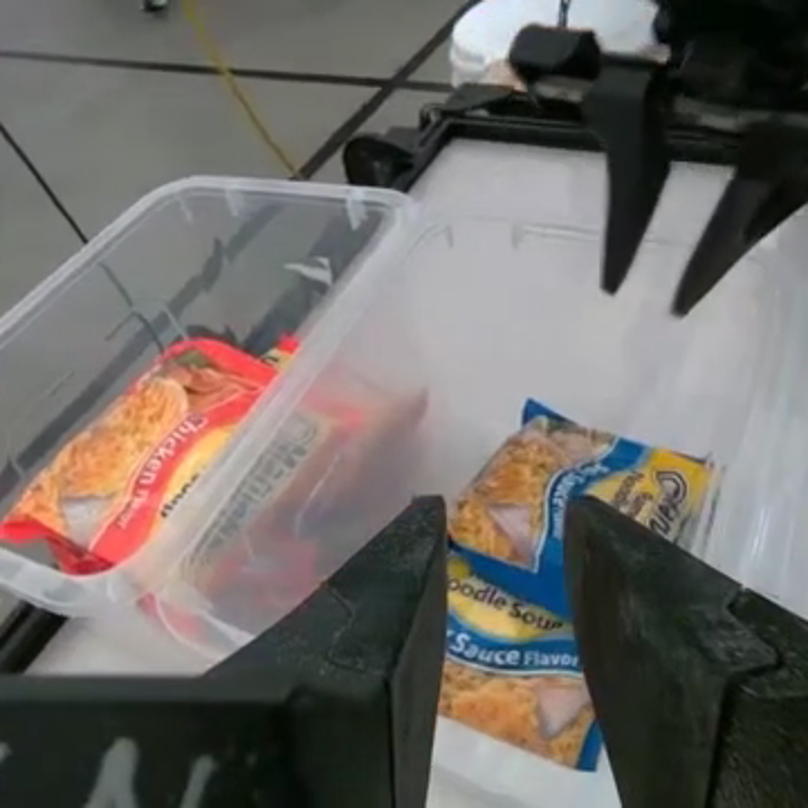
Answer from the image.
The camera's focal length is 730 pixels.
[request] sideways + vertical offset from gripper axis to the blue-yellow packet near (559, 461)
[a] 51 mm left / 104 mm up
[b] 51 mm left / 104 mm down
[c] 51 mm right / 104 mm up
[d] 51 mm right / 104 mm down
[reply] [d] 51 mm right / 104 mm down
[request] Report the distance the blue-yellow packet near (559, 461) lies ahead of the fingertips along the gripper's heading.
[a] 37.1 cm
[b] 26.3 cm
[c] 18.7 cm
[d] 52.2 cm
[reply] [b] 26.3 cm
